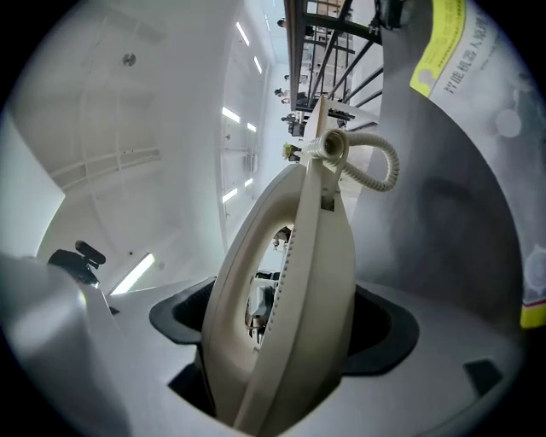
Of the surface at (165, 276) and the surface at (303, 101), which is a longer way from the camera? The surface at (165, 276).
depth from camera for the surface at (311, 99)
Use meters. 1.22m.
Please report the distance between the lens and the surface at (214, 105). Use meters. 1.58m.
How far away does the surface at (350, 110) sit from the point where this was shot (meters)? 0.74m.
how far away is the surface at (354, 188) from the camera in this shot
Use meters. 1.58m.
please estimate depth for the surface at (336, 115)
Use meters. 1.44m.
